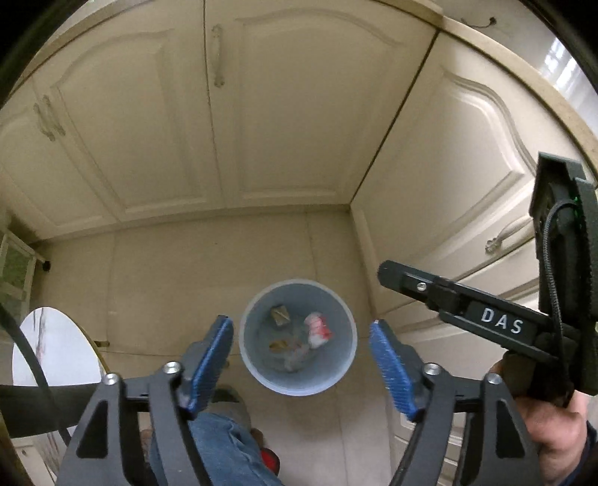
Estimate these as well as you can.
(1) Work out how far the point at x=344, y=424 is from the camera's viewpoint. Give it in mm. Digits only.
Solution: 620
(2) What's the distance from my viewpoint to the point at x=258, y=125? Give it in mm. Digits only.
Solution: 449
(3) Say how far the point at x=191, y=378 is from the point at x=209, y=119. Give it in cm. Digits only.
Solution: 49.8
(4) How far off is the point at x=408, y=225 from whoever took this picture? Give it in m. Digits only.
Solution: 0.568
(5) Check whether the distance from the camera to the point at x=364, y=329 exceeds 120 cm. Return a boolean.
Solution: false
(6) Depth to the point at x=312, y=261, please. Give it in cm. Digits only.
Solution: 79.3
